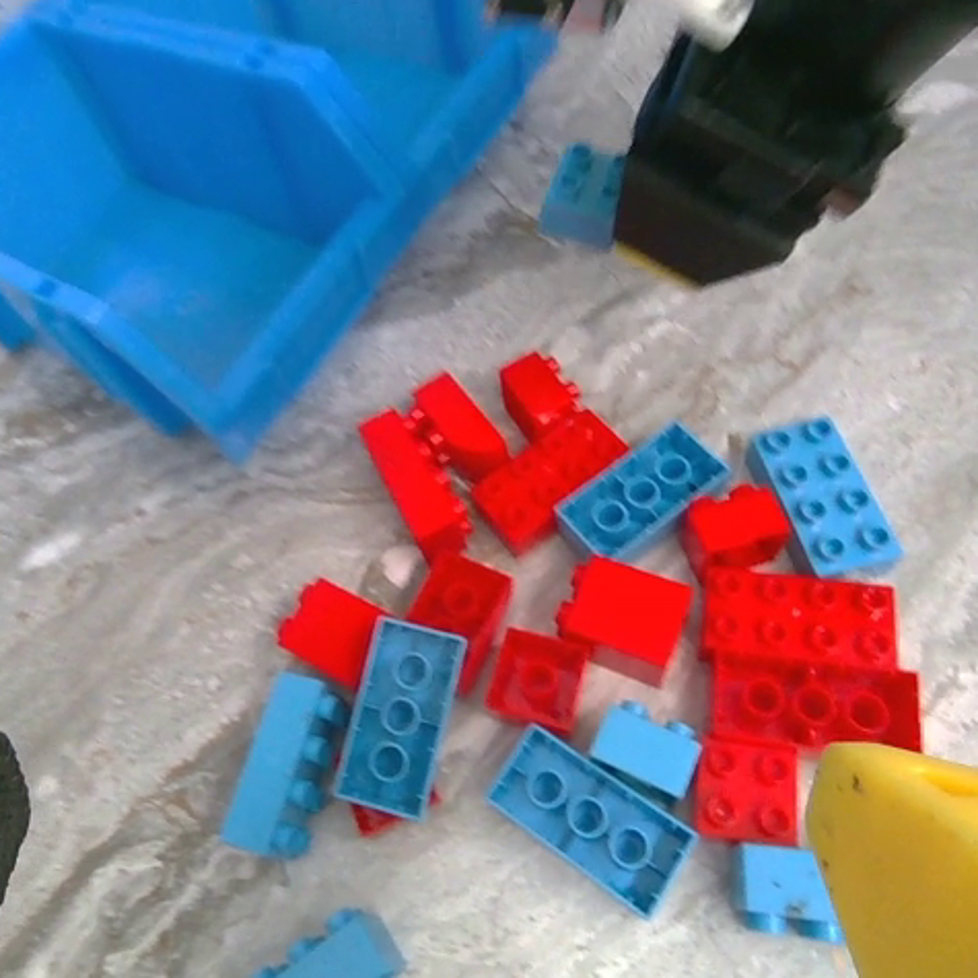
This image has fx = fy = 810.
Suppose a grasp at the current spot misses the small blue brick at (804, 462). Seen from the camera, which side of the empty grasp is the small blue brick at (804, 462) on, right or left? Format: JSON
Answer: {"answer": "right"}
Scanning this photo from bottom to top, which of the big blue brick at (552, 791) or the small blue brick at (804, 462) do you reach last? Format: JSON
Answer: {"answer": "the small blue brick"}
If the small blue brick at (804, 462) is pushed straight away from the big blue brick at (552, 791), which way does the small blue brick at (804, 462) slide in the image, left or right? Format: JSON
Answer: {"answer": "right"}
